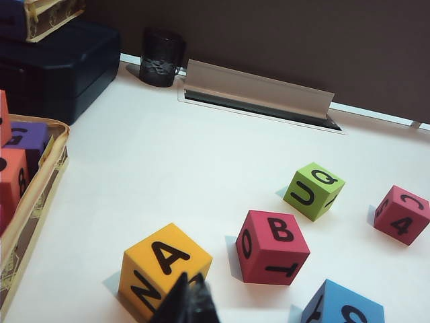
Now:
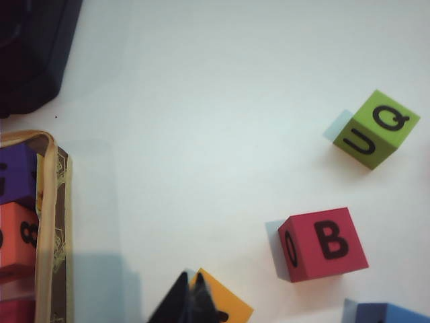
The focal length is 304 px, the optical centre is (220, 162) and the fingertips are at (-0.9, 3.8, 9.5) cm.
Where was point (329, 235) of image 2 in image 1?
[279, 227]
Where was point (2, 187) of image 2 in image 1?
[18, 140]
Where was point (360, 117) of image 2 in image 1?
[302, 172]
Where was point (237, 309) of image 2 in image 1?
[197, 253]
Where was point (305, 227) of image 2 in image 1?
[260, 218]
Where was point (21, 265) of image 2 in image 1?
[11, 192]
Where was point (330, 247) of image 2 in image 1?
[279, 234]
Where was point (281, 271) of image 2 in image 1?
[235, 272]
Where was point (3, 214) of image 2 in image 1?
[12, 153]
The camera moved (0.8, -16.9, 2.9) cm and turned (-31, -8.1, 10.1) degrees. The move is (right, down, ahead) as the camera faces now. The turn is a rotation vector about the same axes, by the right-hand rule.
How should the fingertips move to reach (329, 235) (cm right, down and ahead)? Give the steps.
Match in image 1: (279, 227)
Lens distortion: small
Corrected for the turn = (279, 227) rotated by (31, 8.1, -10.1) degrees = (326, 41)
Parallax in y = 41 − 235 = -194 px
Pixels from centre = 41 − 162 = -121 px
Depth = (focal length × move down − pixels from centre × move ahead) / parallax = (304 × (-16.9) − (-121) × 2.9) / (-194) = (-5137.6 − (-350.9)) / (-194) = -4786.7 / (-194) = 24.7 cm
Right of the camera = (x − centre x) × depth / focal length = (329 − 220) × 24.7 / 304 = 8.9 cm
Down from the camera = (y − centre y) × depth / focal length = (235 − 162) × 24.7 / 304 = 5.9 cm
From the fingertips = (right, down, depth) − fingertips = (8.9, 5.9, 24.7) − (-0.9, 3.8, 9.5) = (9.8, 2.1, 15.2) cm
If I closed now, would that point be between the fingertips? no
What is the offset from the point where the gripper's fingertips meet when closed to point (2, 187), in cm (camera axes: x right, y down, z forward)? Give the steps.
Match in image 1: (18, 140)
Lens distortion: small
Corrected for the turn = (18, 140) rotated by (31, 8.1, -10.1) degrees = (32, 0)
Parallax in y = 0 − 187 = -187 px
Pixels from centre = 0 − 162 = -162 px
Depth = (focal length × move down − pixels from centre × move ahead) / parallax = (304 × (-16.9) − (-162) × 2.9) / (-187) = (-5137.6 − (-469.8)) / (-187) = -4667.8 / (-187) = 25.0 cm
Right of the camera = (x − centre x) × depth / focal length = (2 − 220) × 25.0 / 304 = -17.9 cm
Down from the camera = (y − centre y) × depth / focal length = (187 − 162) × 25.0 / 304 = 2.1 cm
From the fingertips = (right, down, depth) − fingertips = (-17.9, 2.1, 25.0) − (-0.9, 3.8, 9.5) = (-17.0, -1.7, 15.5) cm
If I closed now, would that point be between the fingertips? no
